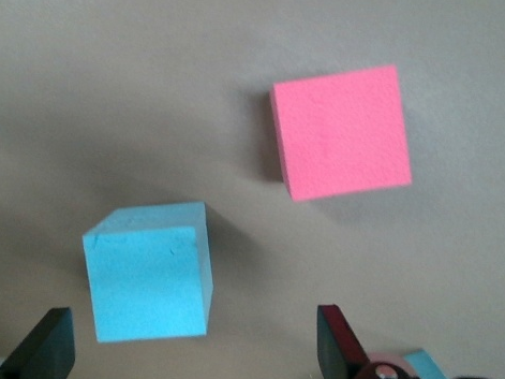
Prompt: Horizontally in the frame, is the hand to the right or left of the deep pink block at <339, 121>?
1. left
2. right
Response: 1. left

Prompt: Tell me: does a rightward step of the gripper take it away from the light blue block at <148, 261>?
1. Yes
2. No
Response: 1. Yes

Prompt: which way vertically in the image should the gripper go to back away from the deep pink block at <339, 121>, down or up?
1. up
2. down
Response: 2. down

